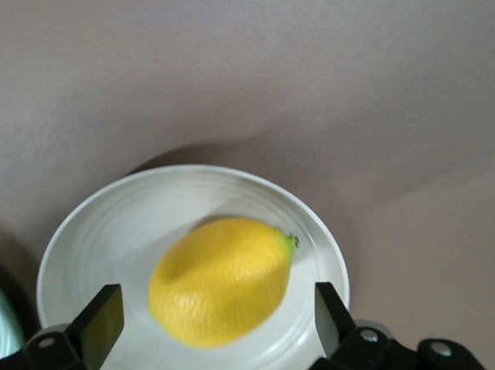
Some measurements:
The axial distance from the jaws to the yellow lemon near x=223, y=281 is 0.8 centimetres.
